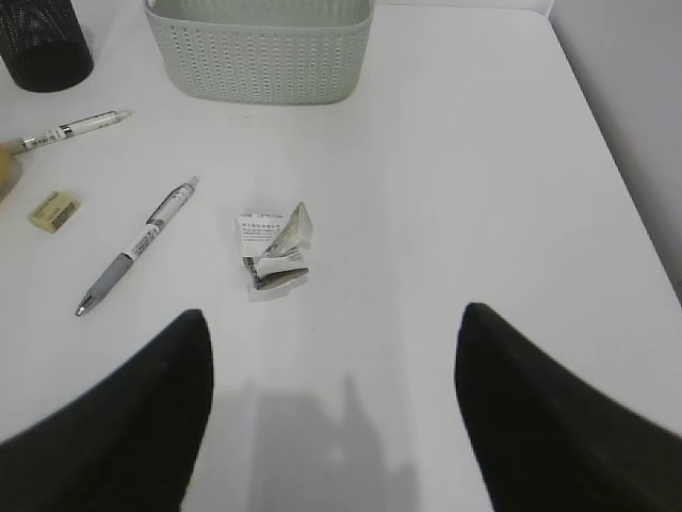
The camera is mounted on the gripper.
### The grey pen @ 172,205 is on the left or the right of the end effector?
Left.

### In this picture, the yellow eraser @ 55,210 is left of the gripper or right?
Left.

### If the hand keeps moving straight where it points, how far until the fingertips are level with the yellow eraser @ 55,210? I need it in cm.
Approximately 29.5 cm.

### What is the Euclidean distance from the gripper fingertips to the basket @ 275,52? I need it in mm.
Approximately 401 mm.

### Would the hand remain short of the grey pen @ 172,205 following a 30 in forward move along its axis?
No.

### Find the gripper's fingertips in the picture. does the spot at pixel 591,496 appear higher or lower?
Lower.

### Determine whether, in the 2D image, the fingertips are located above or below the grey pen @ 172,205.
Below.

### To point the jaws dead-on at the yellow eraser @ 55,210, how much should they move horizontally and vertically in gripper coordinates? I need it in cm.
21.9 cm to the left; 8.2 cm down.

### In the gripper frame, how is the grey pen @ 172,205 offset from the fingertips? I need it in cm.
13.1 cm to the left; 8.2 cm down; 30.7 cm forward.

